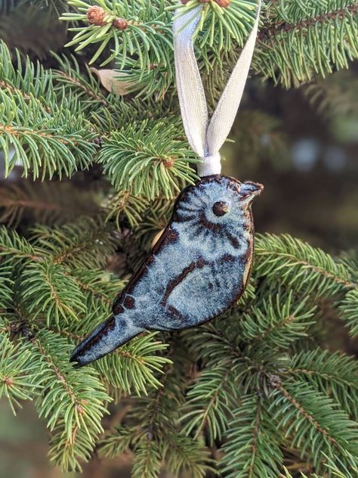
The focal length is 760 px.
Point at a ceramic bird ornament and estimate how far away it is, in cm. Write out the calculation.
Location: (185, 267)
Opposite edges: (81, 365), (259, 185)
Size in pixels = √((259 − 81)² + (365 − 185)²) = 253 px
Physical size ≈ 8.9 cm
Distance from the camera = focal length × physical size ÷ size in pixels = 760 × 8.9 ÷ 253 = 26.7 cm
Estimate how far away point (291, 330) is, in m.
0.297
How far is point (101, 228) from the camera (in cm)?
33.0
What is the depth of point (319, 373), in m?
0.303
